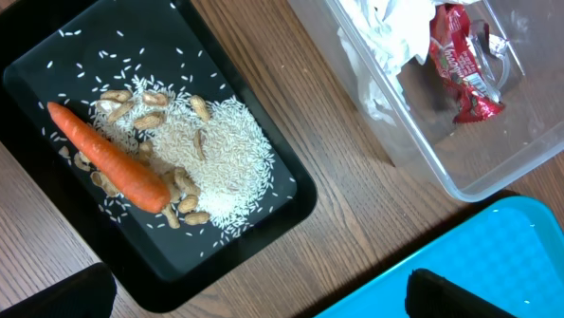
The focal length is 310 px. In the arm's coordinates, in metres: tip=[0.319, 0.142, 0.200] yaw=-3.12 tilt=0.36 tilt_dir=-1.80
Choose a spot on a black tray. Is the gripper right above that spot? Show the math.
Black tray: at (17, 34)
Going straight down, the gripper lands at: (241, 184)
Offset right in the picture ≈ -0.188 m
Offset up in the picture ≈ 0.128 m
Picture right, in the arm's axes = (cos(yaw), sin(yaw)) = (cos(-3.12), sin(-3.12)) = (-1.000, -0.022)
Picture up, in the arm's axes = (-sin(yaw), cos(yaw)) = (0.022, -1.000)
Move = offset right · picture right + offset up · picture up = -0.188 · (-1.000, -0.022) + 0.128 · (0.022, -1.000) = (0.191, -0.124) m
Goal = tip + move = (0.319, 0.142) + (0.191, -0.124) = (0.510, 0.018) m
Distance to move = √(0.191² + (-0.124)²) = 0.228 m
Lined up (within 0.02 m)? 0.228 ≥ 0.02, so no
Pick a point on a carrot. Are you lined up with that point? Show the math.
Carrot: at (141, 186)
Going straight down, the gripper lands at: (241, 184)
Offset right in the picture ≈ -0.086 m
Offset up in the picture ≈ 0.002 m
Picture right, in the arm's axes = (cos(yaw), sin(yaw)) = (cos(-3.12), sin(-3.12)) = (-1.000, -0.022)
Picture up, in the arm's axes = (-sin(yaw), cos(yaw)) = (0.022, -1.000)
Move = offset right · picture right + offset up · picture up = -0.086 · (-1.000, -0.022) + 0.002 · (0.022, -1.000) = (0.086, 0.000) m
Goal = tip + move = (0.319, 0.142) + (0.086, 0.000) = (0.405, 0.142) m
Distance to move = √(0.086² + 0.000²) = 0.086 m
Lined up (within 0.02 m)? 0.086 ≥ 0.02, so no
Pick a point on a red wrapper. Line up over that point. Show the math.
Red wrapper: at (474, 91)
Going straight down, the gripper lands at: (241, 184)
Offset right in the picture ≈ 0.183 m
Offset up in the picture ≈ 0.084 m
Picture right, in the arm's axes = (cos(yaw), sin(yaw)) = (cos(-3.12), sin(-3.12)) = (-1.000, -0.022)
Picture up, in the arm's axes = (-sin(yaw), cos(yaw)) = (0.022, -1.000)
Move = offset right · picture right + offset up · picture up = 0.183 · (-1.000, -0.022) + 0.084 · (0.022, -1.000) = (-0.181, -0.088) m
Goal = tip + move = (0.319, 0.142) + (-0.181, -0.088) = (0.138, 0.054) m
Distance to move = √((-0.181)² + (-0.088)²) = 0.201 m
Lined up before moving (within 0.02 m)? 0.201 ≥ 0.02, so no
